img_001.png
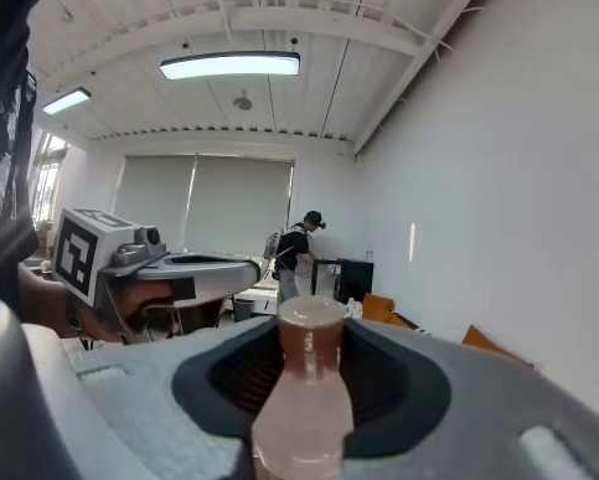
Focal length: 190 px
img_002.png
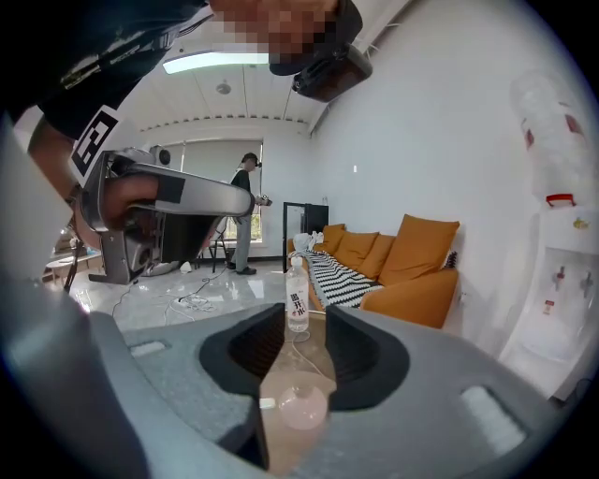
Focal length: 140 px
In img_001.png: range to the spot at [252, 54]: 1.02 metres
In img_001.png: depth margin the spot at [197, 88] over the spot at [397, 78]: 0.47 metres
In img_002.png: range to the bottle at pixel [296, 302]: 0.39 metres
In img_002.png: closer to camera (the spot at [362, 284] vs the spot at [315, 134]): the spot at [362, 284]
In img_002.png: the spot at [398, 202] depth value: 1.04 metres
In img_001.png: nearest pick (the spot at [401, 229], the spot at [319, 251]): the spot at [401, 229]
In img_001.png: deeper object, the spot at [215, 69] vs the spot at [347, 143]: the spot at [347, 143]
